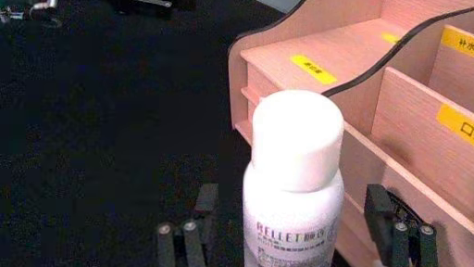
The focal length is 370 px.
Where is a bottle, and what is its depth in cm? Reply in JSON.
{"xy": [293, 184], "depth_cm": 13.5}
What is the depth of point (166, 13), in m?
0.344
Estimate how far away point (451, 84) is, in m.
0.283
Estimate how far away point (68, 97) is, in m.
0.398
